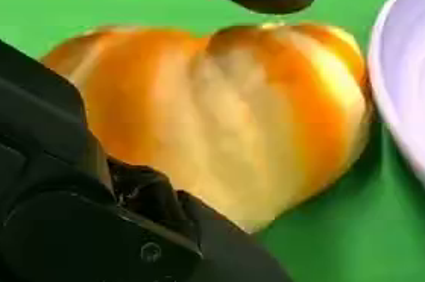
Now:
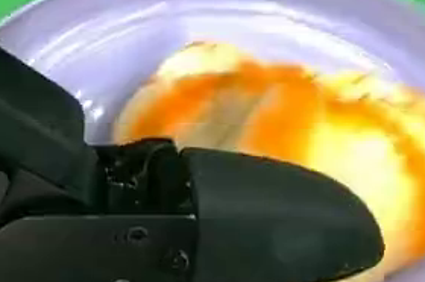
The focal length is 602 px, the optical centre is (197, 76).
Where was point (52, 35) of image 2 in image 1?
out of view
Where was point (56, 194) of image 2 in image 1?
on the gripper
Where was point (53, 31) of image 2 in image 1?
out of view
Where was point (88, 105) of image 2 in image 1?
out of view
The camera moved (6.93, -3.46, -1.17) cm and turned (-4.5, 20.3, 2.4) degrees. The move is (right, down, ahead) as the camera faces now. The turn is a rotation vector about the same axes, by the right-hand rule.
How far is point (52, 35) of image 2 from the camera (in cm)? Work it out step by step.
In image 1: out of view, so can't triangulate
Depth ≈ 23.6 cm
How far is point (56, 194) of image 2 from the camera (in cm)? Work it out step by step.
In image 1: it moves with the camera, so can't triangulate
Depth ≈ 8.9 cm
